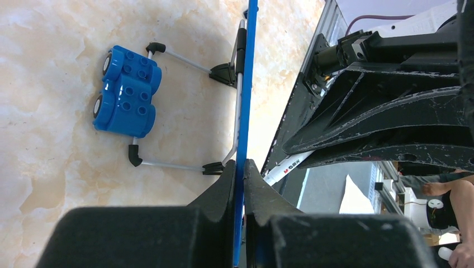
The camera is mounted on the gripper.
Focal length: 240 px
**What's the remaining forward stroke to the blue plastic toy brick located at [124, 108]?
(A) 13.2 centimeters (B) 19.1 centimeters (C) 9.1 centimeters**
C

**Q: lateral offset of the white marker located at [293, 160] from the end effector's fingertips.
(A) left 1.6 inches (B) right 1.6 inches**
B

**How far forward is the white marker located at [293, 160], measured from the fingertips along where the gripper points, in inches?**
0.9 inches.

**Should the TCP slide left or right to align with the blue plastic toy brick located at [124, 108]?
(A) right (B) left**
B

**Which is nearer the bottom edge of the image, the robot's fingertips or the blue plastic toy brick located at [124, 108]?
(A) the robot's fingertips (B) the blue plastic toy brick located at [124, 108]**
A

